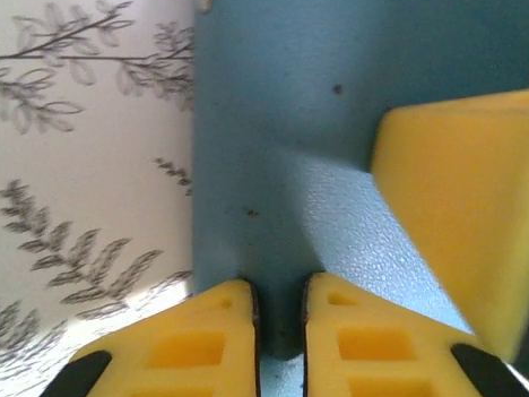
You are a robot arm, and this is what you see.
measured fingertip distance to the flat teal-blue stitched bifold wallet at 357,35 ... 2.2in
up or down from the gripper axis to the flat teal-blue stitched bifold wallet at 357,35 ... up
